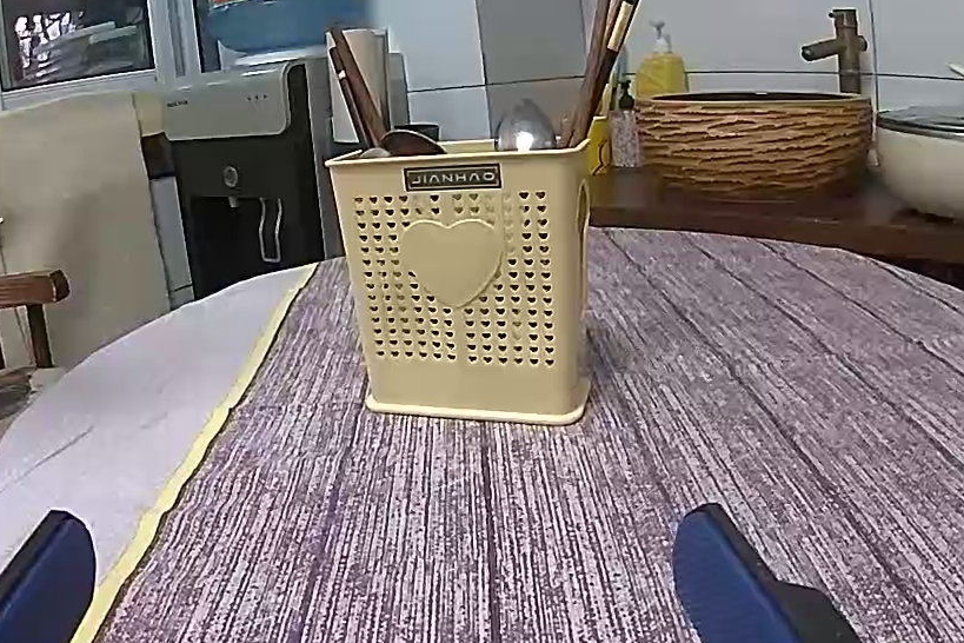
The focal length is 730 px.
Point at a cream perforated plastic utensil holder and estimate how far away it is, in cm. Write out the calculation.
Location: (461, 244)
Edge pixels: (351, 282), (585, 282)
Span in pixels = 585 − 351 = 234 px
Physical span ≈ 13.3 cm
Distance = focal length × physical span / span in pixels = 730 × 13.3 / 234 = 41.5 cm
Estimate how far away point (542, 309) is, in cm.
38.3
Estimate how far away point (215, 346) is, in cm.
58.5
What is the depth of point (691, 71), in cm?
124.8
